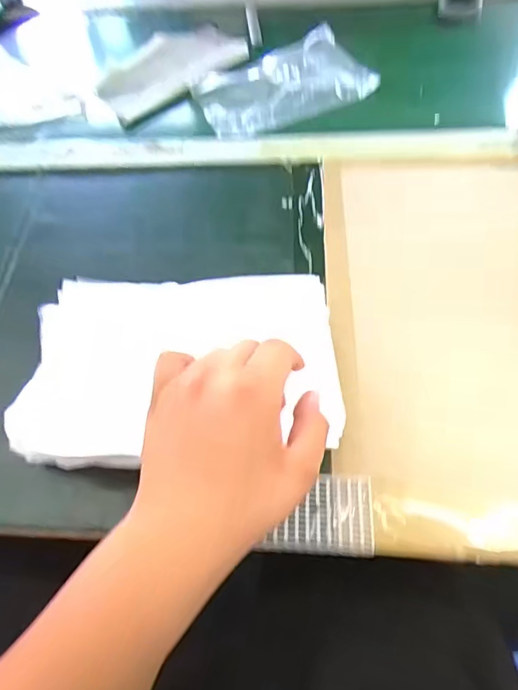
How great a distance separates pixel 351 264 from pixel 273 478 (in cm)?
27.6

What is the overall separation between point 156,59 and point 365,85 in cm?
28.7

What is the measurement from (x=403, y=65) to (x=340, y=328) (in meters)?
0.395

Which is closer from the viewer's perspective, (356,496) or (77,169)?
(356,496)

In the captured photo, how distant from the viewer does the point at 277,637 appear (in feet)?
1.108

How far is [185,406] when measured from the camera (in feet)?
0.833

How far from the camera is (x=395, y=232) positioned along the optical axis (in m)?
0.489

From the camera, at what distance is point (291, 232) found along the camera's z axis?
18.96 inches

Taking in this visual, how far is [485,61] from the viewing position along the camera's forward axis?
22.48 inches

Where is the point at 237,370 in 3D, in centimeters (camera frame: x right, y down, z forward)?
(-1.2, 1.4, 26.0)

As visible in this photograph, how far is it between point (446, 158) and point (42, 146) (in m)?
0.476

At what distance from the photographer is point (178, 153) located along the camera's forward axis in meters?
0.538

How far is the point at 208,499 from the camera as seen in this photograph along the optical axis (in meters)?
0.238

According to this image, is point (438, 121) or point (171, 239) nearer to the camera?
point (171, 239)

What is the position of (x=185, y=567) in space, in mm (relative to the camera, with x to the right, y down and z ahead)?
(-38, 115, 242)

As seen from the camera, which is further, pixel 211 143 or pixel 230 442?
pixel 211 143

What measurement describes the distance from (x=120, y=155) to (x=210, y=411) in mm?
409

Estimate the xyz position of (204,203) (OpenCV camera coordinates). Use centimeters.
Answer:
(-5.7, -15.0, 49.4)

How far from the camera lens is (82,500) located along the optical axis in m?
0.380

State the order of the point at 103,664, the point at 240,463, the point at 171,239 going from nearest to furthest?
the point at 240,463
the point at 103,664
the point at 171,239

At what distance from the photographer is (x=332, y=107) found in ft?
1.888

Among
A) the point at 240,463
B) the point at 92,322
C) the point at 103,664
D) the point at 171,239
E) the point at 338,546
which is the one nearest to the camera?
the point at 240,463

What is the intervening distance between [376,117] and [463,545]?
47.9cm
